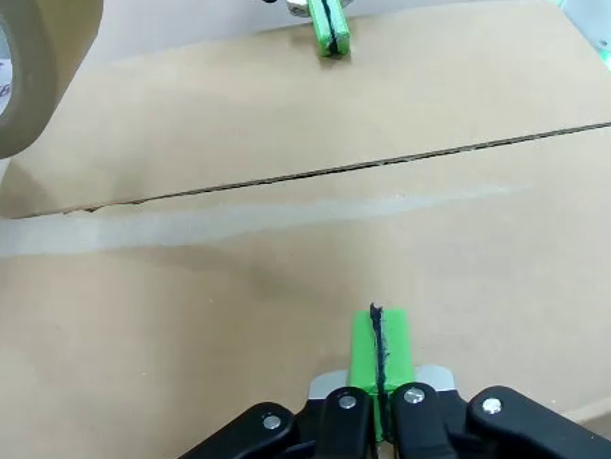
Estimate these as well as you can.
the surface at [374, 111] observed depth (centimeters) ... 23
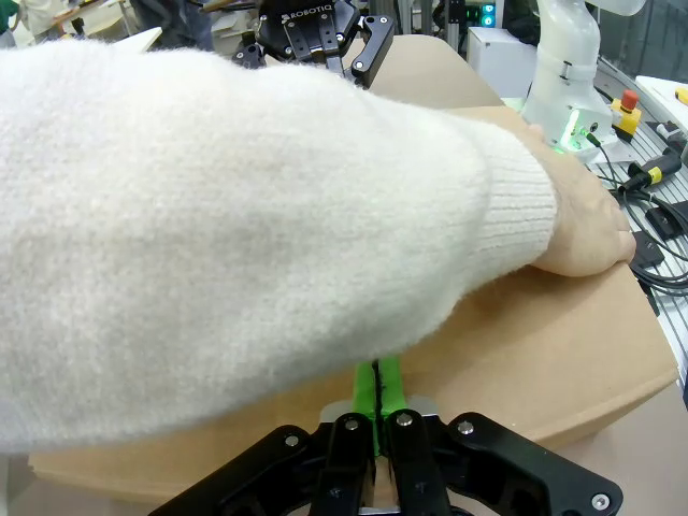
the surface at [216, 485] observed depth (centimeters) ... 7
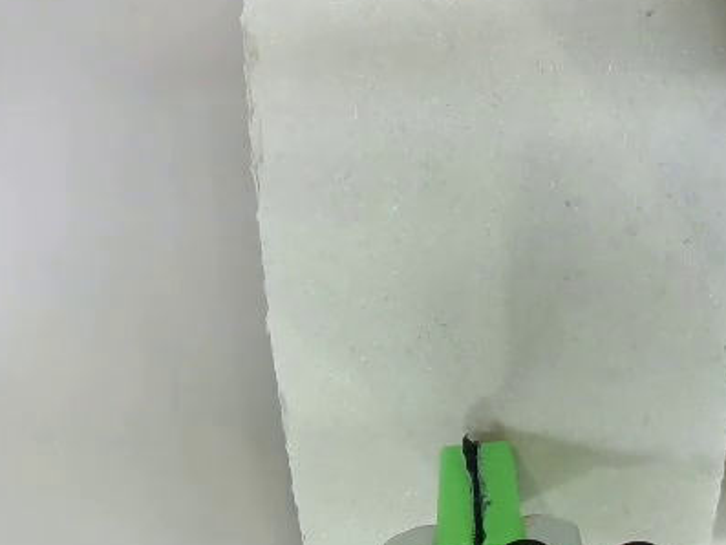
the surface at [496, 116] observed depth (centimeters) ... 13
